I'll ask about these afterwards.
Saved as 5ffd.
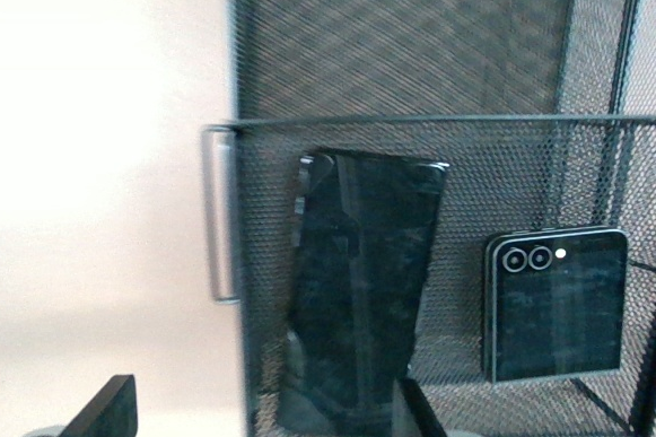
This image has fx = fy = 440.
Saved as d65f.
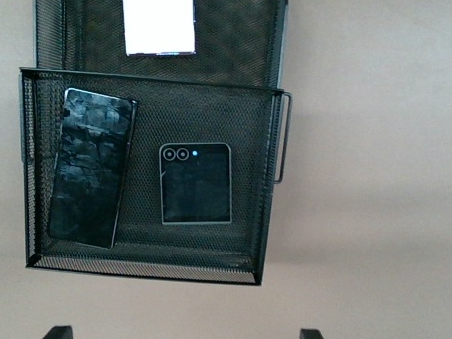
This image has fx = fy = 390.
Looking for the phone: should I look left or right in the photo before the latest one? Right.
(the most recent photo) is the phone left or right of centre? Left.
